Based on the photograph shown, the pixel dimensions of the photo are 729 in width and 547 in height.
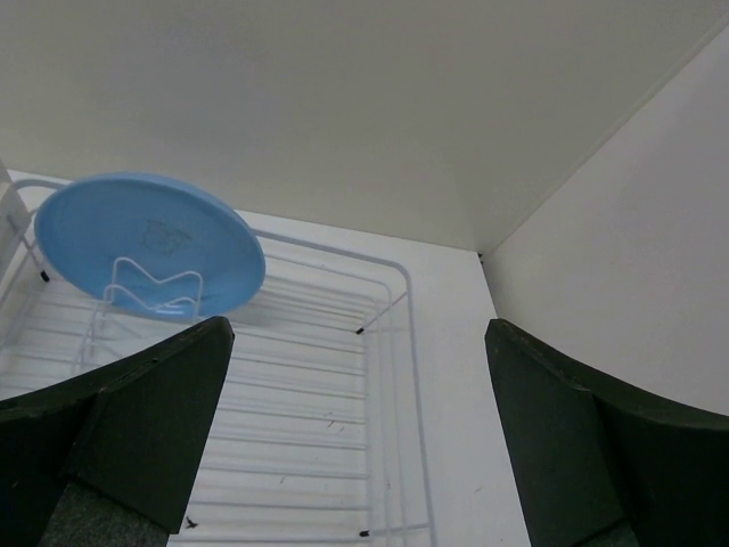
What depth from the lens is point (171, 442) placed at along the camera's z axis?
11.0cm

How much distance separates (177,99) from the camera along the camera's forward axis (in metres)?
0.466

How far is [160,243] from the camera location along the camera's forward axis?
41.2 centimetres

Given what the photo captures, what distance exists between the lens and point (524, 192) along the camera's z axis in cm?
66.7

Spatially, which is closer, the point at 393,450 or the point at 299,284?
the point at 393,450

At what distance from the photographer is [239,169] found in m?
0.559

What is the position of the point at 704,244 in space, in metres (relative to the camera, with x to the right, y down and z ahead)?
(0.354, -0.028, 0.474)

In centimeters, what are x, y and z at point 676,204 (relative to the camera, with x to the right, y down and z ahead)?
(34.5, -7.5, 50.6)

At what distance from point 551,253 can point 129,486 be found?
66.0cm

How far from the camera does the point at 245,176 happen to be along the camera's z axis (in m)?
0.569

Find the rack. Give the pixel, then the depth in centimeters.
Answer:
[399, 342], 60.6 centimeters

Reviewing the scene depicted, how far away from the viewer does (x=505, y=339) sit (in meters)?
0.128

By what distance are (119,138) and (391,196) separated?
1.124 feet

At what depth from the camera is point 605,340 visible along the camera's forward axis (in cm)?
56.7

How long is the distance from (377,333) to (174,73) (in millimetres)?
381

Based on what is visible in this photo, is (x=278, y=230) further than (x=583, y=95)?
Yes

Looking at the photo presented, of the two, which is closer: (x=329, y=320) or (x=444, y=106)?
(x=444, y=106)

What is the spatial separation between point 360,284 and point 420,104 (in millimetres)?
254
